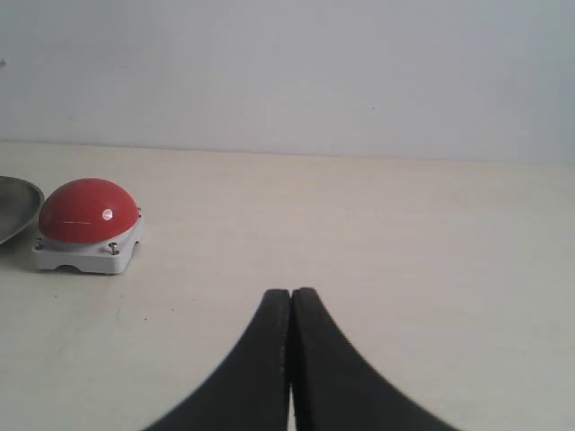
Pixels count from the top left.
Relative to the camera, the spot at pixel (219,281) sits at a depth of 43 centimetres.
Relative to the camera, the spot at pixel (522,101) sits at a depth of 63 centimetres.
Relative to the camera, the spot at pixel (246,101) sits at a depth of 65 centimetres.
Relative to the camera, the spot at pixel (517,206) sits at a depth of 57 centimetres.
Relative to the camera, the spot at pixel (65,417) sits at a depth of 30 centimetres.
Relative to the camera, the spot at pixel (293,147) sits at a depth of 69 centimetres.
